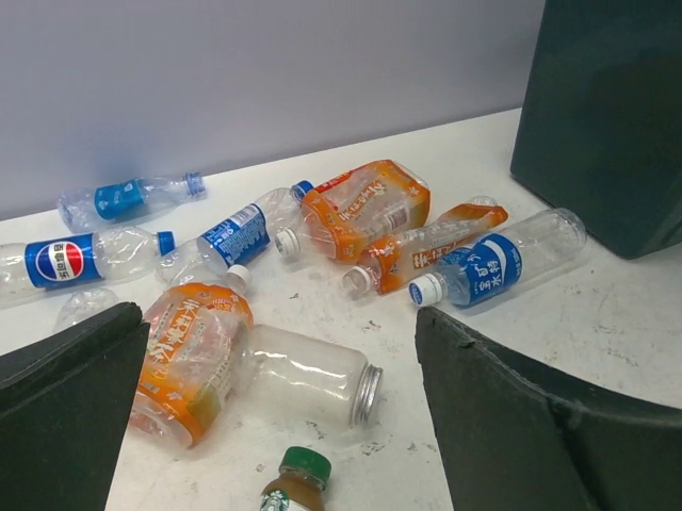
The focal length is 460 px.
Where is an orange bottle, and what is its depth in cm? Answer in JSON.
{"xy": [398, 256], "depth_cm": 50.4}
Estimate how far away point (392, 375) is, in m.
0.457
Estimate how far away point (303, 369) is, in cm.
39.6
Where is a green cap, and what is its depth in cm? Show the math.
Location: (301, 458)
Edges: (285, 454), (330, 474)
Size in pixels = √((330 − 285)² + (474 − 454)²) = 49 px
Actual size ≈ 3.8 cm
Distance from the camera = focal length × actual size ÷ size in pixels = 460 × 3.8 ÷ 49 = 35.7 cm
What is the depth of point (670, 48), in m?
0.404
